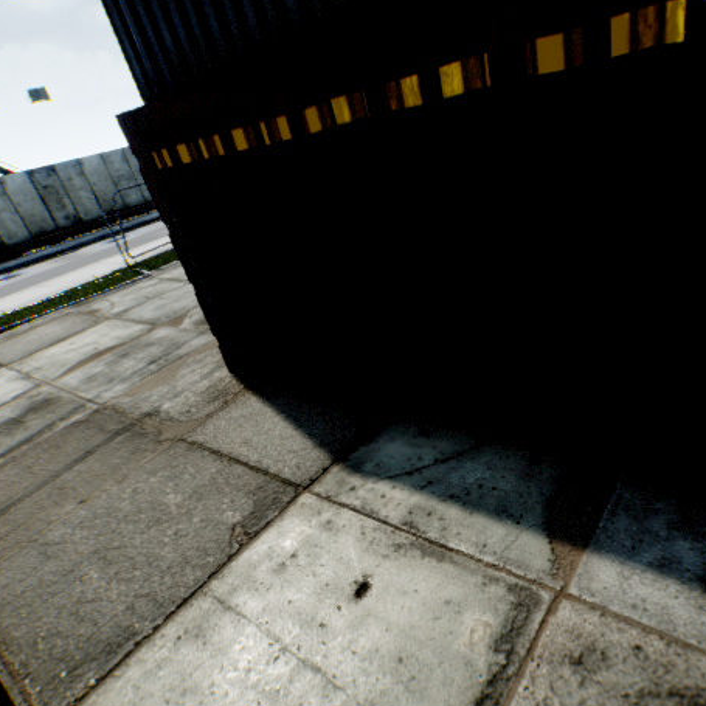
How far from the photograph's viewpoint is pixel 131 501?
15.0 feet

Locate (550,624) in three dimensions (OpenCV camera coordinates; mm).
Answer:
(1053, 1446, 2481)

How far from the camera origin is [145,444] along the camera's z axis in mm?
5454

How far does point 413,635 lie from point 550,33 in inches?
127

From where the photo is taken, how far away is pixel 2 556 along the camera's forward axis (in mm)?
4370

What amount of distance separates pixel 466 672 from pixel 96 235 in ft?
91.6

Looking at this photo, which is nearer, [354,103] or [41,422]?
[354,103]

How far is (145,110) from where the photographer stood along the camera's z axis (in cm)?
501

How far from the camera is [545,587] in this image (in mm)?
2675

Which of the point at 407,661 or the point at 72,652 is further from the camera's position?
the point at 72,652

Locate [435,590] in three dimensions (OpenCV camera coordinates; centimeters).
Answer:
(50, 143, 287)

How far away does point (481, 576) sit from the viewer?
286 centimetres

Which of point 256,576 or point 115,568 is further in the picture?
point 115,568

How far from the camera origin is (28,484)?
5347mm

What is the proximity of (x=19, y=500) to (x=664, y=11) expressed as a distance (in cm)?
625

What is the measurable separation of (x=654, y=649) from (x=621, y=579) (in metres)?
0.40

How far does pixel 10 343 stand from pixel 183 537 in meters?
9.08

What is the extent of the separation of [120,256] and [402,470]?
54.5ft

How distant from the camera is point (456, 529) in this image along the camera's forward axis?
3.23m

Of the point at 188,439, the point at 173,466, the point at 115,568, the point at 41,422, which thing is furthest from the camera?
the point at 41,422

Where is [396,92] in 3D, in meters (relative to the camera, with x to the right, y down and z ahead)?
(0.29, -1.64, 3.23)

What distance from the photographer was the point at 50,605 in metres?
3.67

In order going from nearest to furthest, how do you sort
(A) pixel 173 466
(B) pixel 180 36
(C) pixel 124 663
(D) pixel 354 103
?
(C) pixel 124 663, (D) pixel 354 103, (A) pixel 173 466, (B) pixel 180 36
